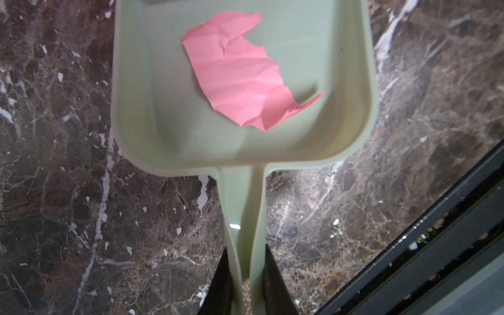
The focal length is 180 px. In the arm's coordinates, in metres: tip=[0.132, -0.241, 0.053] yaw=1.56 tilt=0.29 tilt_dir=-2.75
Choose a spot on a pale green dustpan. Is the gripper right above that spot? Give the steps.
Pale green dustpan: at (176, 138)
Going straight down, the gripper lands at: (252, 208)
Error right in the picture ≈ -0.044 m
Error up in the picture ≈ 0.056 m
Picture right, in the arm's axes = (cos(yaw), sin(yaw)) = (cos(1.56), sin(1.56)) = (0.011, 1.000)
Picture up, in the arm's axes = (-sin(yaw), cos(yaw)) = (-1.000, 0.011)
Move = error right * picture right + error up * picture up = -0.044 * (0.011, 1.000) + 0.056 * (-1.000, 0.011) = (-0.056, -0.043) m
Goal = tip + move = (0.132, -0.241) + (-0.056, -0.043) = (0.076, -0.284) m
Distance to move = sqrt((-0.056)^2 + (-0.043)^2) = 0.071 m
Lined up (within 0.02 m)? 0.071 >= 0.02, so no
